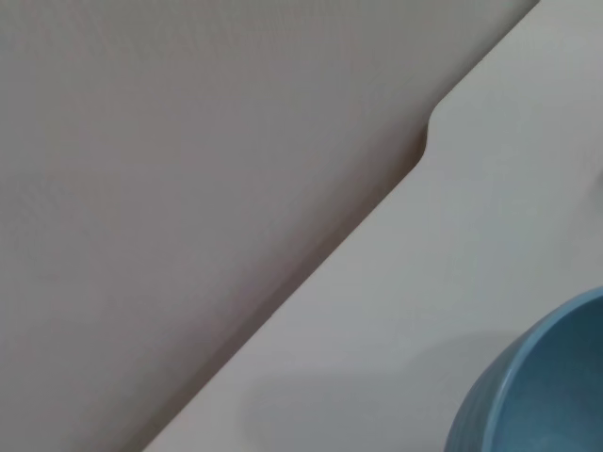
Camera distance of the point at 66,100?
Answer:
Looks like 0.237 m.
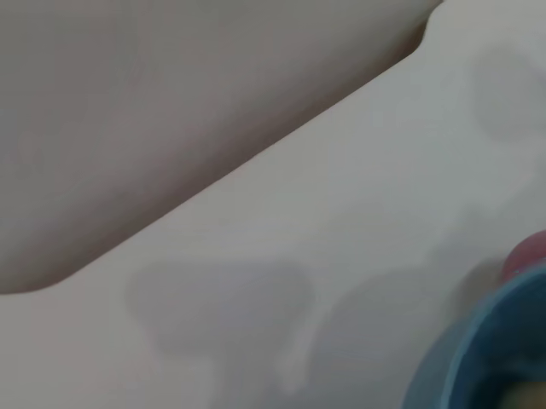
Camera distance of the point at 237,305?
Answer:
Looks like 0.313 m.
